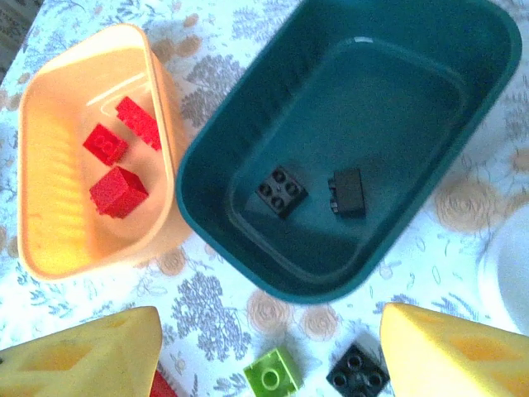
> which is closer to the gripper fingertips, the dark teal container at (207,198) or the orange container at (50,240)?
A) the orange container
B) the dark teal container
B
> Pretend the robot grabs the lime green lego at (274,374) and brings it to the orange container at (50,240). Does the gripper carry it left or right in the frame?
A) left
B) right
A
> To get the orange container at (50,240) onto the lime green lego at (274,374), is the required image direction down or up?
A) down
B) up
A
